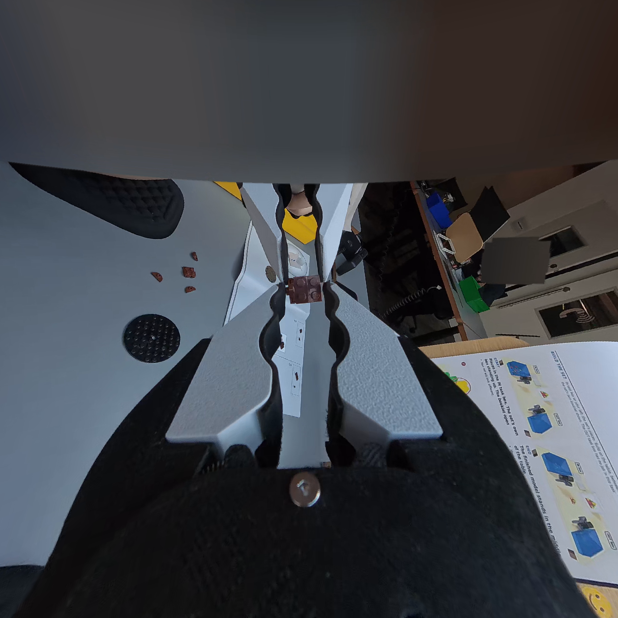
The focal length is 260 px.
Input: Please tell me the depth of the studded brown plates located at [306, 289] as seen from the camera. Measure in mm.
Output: Approximately 142 mm.
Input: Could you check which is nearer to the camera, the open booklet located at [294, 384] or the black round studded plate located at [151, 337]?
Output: The black round studded plate.
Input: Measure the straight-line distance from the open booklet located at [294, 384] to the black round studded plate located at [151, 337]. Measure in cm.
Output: Approximately 24.7 cm.
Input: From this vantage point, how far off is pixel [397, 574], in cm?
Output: Approximately 4.0 cm.
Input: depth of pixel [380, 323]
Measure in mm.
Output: Approximately 102 mm.
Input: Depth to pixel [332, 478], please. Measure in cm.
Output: Approximately 5.2 cm.
